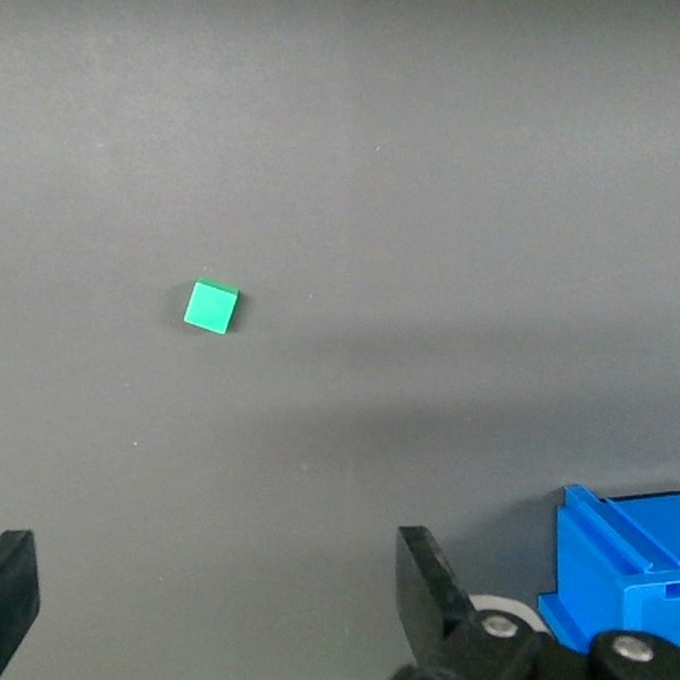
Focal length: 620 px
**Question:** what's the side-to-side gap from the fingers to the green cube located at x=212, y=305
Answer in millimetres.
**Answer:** Around 30 millimetres left.

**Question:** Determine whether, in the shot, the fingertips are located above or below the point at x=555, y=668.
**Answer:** The fingertips appear above the point at x=555, y=668 in the shot.

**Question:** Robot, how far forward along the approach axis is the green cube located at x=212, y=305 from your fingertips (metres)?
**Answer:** About 0.382 metres, forward only.

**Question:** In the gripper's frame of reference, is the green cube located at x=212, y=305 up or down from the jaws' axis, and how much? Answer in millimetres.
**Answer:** Move 56 millimetres up.

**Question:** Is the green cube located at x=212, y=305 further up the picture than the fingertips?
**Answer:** Yes.

